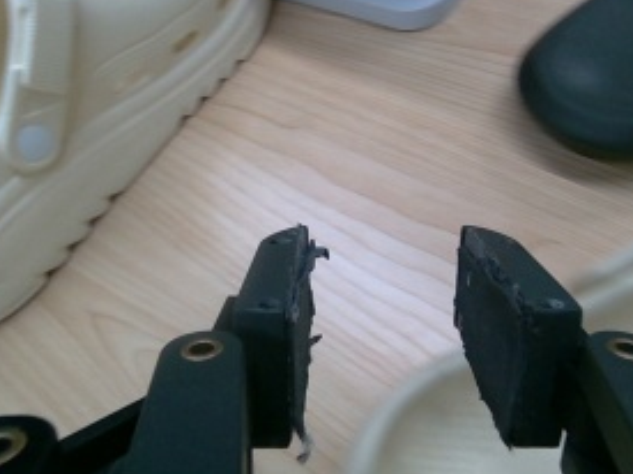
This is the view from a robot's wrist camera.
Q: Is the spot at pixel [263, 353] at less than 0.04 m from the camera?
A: Nope
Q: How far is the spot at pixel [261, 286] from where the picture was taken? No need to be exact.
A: 0.08 m
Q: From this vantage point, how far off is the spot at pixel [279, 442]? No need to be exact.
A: 0.08 m
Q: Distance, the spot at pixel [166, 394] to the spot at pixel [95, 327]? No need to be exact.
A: 0.18 m
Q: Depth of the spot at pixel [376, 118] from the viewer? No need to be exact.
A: 0.25 m
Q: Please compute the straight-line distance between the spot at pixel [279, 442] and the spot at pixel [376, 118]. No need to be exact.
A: 0.19 m
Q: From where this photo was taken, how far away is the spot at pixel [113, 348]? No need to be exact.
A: 0.22 m
